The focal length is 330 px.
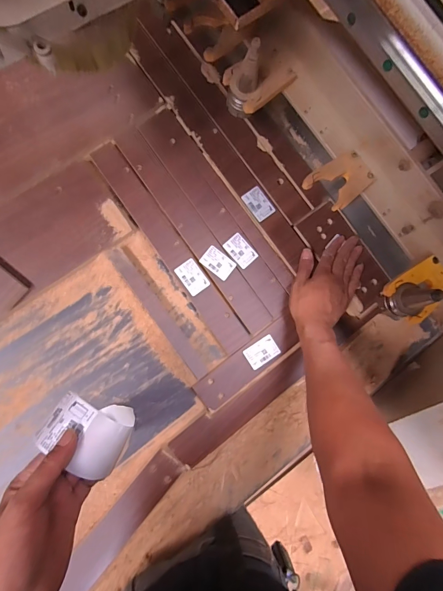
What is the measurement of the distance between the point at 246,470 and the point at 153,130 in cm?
65.9

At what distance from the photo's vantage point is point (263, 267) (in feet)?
2.05

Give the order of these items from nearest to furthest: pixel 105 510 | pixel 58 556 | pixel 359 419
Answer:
pixel 58 556, pixel 359 419, pixel 105 510

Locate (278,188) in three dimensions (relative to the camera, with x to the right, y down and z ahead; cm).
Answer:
(11.1, -20.7, 63.7)

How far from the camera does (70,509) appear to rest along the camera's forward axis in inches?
14.10

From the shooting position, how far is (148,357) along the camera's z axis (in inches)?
23.54

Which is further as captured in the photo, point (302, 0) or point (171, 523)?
point (171, 523)

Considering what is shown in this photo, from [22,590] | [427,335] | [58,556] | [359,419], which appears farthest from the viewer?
[427,335]

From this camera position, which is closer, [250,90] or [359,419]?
[359,419]

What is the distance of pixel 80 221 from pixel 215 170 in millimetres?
266

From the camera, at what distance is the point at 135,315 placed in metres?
0.60

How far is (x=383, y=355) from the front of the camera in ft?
2.16

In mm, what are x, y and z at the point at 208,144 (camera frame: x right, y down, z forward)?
(-24, -289, 628)

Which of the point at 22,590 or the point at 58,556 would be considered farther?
the point at 58,556

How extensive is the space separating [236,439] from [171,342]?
0.702ft

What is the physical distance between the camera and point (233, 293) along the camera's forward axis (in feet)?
2.02

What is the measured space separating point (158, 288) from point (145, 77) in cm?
40.4

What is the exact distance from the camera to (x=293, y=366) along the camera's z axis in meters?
0.61

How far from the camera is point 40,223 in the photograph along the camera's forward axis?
22.90 inches

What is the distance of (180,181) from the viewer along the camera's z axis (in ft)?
2.04

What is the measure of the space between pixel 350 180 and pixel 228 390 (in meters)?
0.40

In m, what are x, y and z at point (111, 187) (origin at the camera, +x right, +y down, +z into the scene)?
(-0.203, -0.198, 0.603)

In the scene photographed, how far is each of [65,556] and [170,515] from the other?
0.955 feet
